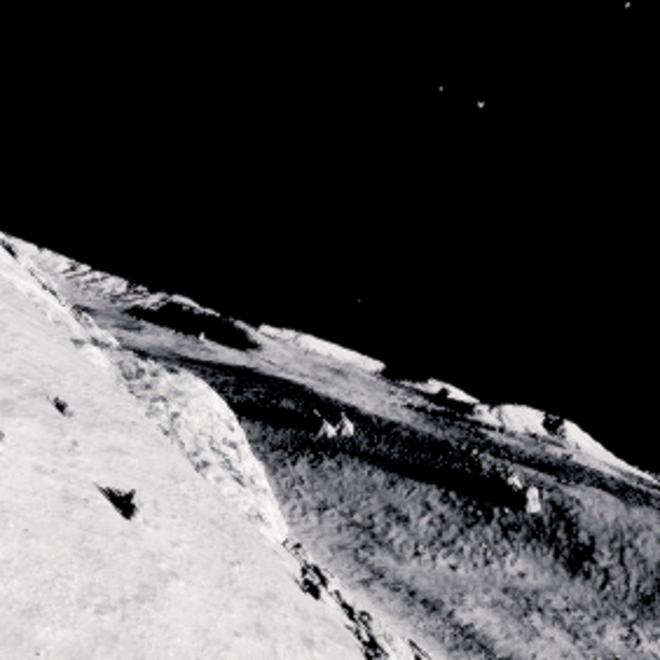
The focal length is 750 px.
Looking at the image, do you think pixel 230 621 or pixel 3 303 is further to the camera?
pixel 3 303

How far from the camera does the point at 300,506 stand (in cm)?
7018

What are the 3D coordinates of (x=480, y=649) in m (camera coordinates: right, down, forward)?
(8.75, 19.98, 52.45)

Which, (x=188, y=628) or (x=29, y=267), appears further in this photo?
(x=29, y=267)

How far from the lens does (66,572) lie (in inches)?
400

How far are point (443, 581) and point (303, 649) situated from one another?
5284 cm

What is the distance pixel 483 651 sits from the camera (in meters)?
52.1

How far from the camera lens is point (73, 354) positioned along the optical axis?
22663mm

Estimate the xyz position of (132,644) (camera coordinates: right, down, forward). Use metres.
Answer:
(-2.66, 4.10, 9.86)

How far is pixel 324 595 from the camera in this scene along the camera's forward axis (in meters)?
20.3

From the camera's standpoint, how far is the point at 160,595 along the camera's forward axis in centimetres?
1195

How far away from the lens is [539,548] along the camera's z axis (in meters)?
80.9

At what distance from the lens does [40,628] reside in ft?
28.0

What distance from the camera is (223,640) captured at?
40.6 feet

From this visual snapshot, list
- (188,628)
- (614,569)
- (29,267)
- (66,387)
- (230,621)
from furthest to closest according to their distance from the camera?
(614,569), (29,267), (66,387), (230,621), (188,628)

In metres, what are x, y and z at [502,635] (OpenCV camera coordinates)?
(10.99, 20.85, 57.52)

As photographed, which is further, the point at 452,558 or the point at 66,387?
the point at 452,558

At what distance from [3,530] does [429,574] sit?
2347 inches

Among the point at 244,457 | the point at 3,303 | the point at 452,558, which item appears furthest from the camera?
the point at 452,558

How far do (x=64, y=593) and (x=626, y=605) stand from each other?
7556 centimetres

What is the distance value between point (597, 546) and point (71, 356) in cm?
7389

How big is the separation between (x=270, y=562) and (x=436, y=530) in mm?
59865

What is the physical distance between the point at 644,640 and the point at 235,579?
64397 millimetres
